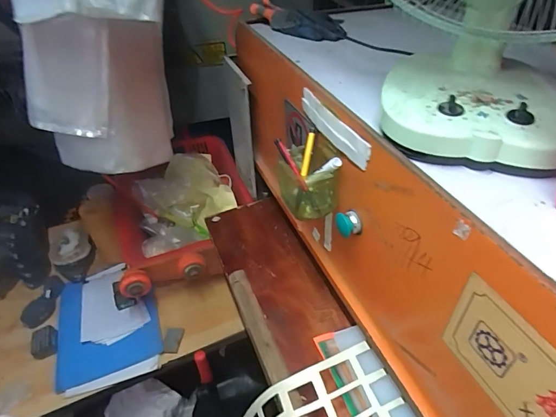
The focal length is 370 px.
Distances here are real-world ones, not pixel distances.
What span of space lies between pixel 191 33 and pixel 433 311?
3.867 feet

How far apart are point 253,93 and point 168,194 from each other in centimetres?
46.6

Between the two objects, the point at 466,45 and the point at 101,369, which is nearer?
the point at 466,45

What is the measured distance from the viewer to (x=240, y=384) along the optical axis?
4.128 feet

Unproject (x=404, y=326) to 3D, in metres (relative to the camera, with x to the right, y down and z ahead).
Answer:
(0.219, 0.203, 0.626)

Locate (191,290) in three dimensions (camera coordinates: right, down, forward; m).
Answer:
(-0.236, 0.226, 1.043)

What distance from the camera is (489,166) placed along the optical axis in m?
0.392

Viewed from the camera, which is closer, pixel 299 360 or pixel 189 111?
pixel 299 360

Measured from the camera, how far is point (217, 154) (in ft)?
4.327

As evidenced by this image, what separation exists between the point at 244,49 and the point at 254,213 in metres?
0.391

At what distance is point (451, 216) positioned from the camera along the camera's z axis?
0.350m

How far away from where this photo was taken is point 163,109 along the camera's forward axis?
2.392ft

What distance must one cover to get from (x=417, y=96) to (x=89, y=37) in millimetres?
488

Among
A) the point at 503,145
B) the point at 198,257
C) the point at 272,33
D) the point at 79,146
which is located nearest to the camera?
the point at 503,145

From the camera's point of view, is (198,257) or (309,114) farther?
(198,257)

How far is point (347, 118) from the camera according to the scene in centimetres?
49.8

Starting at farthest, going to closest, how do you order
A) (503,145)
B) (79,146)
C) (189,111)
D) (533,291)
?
(189,111), (79,146), (503,145), (533,291)

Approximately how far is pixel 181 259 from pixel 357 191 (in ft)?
1.669

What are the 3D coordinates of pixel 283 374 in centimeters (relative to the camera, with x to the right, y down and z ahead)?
(1.1, 26.8, 60.3)

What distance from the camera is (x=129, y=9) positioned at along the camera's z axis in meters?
0.427

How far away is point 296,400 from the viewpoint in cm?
57.4

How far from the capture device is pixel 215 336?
929 millimetres

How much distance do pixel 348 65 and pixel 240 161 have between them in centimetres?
65.2
